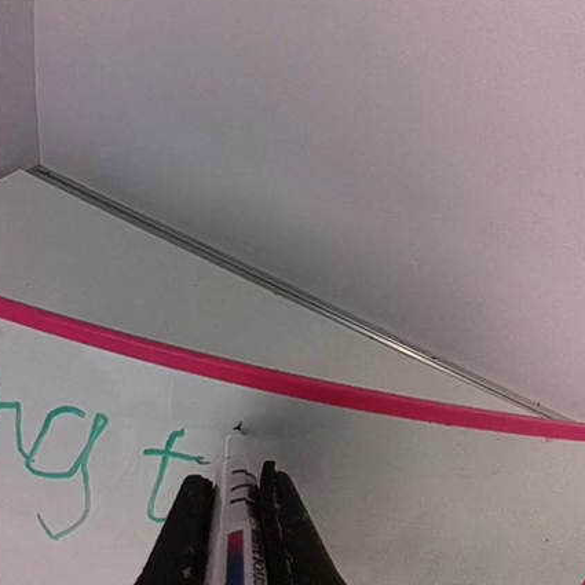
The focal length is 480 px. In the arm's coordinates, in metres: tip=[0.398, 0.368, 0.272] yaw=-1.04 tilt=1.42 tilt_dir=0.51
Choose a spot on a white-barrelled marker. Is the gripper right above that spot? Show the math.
White-barrelled marker: pixel (233, 494)
Where the gripper would land: (244, 492)
Error right in the image ≈ -0.004 m
Error up in the image ≈ -0.006 m
Image right, in the arm's axes = (cos(yaw), sin(yaw)) = (cos(-1.04), sin(-1.04)) = (0.506, -0.862)
Image up, in the arm's axes = (-sin(yaw), cos(yaw)) = (0.862, 0.506)
Move = error right × image right + error up × image up = -0.004 × (0.506, -0.862) + (-0.006) × (0.862, 0.506) = (-0.007, 0.000) m
New position = tip + move = (0.398, 0.368) + (-0.007, 0.000) = (0.391, 0.368) m
Distance to move = √((-0.007)² + 0.000²) = 0.007 m
Lined up (within 0.02 m)? 0.007 < 0.02, so yes
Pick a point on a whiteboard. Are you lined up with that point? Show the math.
Whiteboard: pixel (437, 504)
Where the gripper would land: (244, 492)
Error right in the image ≈ 0.081 m
Error up in the image ≈ 0.021 m, ignoring height (the point only appears below the landing spot because of the viewpoint)
Image right, in the arm's axes = (cos(yaw), sin(yaw)) = (cos(-1.04), sin(-1.04)) = (0.506, -0.862)
Image up, in the arm's axes = (-sin(yaw), cos(yaw)) = (0.862, 0.506)
Move = error right × image right + error up × image up = 0.081 × (0.506, -0.862) + 0.021 × (0.862, 0.506) = (0.059, -0.059) m
New position = tip + move = (0.398, 0.368) + (0.059, -0.059) = (0.457, 0.309) m
Distance to move = √(0.059² + (-0.059)²) = 0.083 m
Lined up (within 0.02 m)? 0.083 ≥ 0.02, so no
